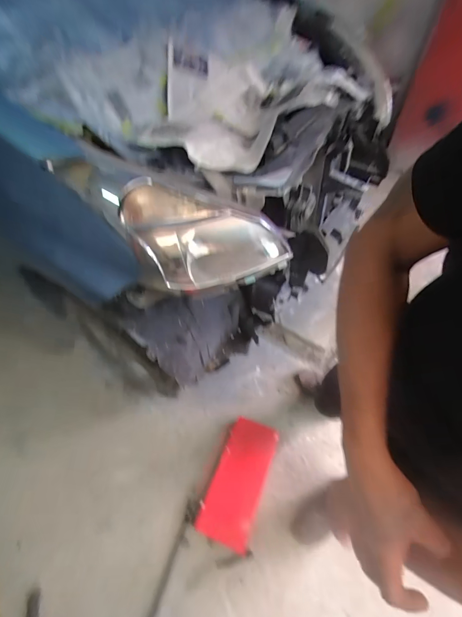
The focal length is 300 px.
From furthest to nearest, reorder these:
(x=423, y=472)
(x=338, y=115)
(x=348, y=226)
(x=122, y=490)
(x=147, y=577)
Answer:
(x=348, y=226) → (x=122, y=490) → (x=147, y=577) → (x=338, y=115) → (x=423, y=472)

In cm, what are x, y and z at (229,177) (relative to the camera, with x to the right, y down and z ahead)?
(-0.3, -30.2, 70.1)

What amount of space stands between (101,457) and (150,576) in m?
0.45

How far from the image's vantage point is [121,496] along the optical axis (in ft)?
3.74

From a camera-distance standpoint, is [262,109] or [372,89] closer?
[262,109]

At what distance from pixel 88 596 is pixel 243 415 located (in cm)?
76.5

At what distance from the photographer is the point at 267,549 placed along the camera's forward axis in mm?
1039

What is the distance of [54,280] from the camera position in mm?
800

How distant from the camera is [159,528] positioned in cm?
106.9

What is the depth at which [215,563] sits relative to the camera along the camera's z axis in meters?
1.02

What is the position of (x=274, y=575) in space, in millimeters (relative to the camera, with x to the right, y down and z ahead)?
(145, 880, 1001)

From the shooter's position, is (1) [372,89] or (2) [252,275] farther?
(1) [372,89]

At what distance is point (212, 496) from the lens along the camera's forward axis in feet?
3.63

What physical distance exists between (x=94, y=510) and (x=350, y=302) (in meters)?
1.25

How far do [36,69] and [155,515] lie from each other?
1349 millimetres

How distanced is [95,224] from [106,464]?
102.0 centimetres

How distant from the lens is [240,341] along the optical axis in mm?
1201

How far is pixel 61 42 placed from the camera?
69.6cm

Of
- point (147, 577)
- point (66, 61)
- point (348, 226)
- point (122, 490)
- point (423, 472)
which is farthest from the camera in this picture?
point (348, 226)

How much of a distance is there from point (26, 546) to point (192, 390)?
76.2cm

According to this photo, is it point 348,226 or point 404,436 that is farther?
point 348,226

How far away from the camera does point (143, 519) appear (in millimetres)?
1084

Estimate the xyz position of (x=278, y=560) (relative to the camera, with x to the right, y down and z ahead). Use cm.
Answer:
(16.0, 85.0, 102.5)
